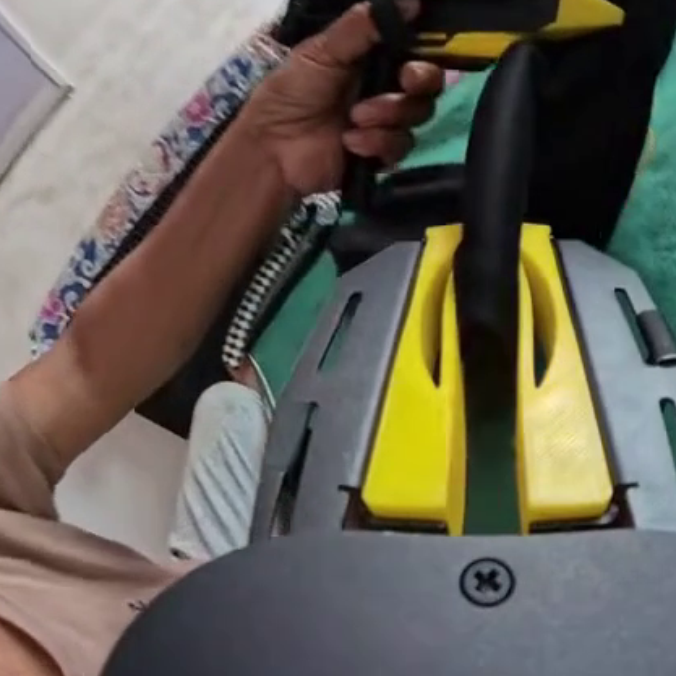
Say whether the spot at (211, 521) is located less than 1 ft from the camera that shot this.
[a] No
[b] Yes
[a] No
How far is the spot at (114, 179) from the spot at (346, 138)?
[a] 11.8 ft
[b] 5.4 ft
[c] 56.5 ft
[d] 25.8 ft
[b] 5.4 ft
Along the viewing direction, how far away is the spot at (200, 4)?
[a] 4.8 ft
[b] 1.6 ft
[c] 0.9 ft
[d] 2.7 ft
[a] 4.8 ft
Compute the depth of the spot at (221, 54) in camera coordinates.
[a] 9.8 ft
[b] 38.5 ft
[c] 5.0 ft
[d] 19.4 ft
[c] 5.0 ft
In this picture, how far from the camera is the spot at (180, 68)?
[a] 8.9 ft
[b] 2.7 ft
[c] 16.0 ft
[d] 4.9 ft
[d] 4.9 ft
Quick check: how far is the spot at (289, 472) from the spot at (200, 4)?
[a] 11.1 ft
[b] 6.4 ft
[b] 6.4 ft
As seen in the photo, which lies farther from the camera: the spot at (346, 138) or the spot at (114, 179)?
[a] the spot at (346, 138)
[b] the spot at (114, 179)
[b] the spot at (114, 179)
